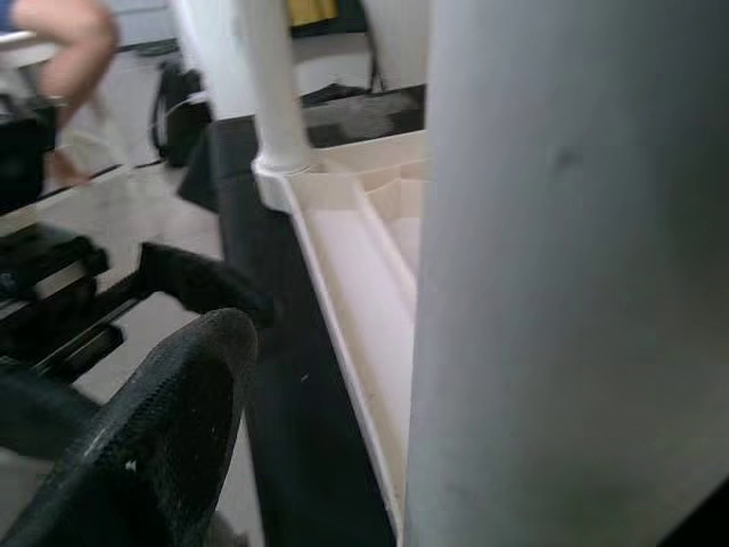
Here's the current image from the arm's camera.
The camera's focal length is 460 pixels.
As far as I can tell, the leg at [570, 274] is 64mm from the camera.
The direct distance between point [254, 458] and the leg at [570, 274] works out to 202mm.
From the lens, point [254, 458] is about 224mm away.
The depth at point [671, 401] is 67mm.
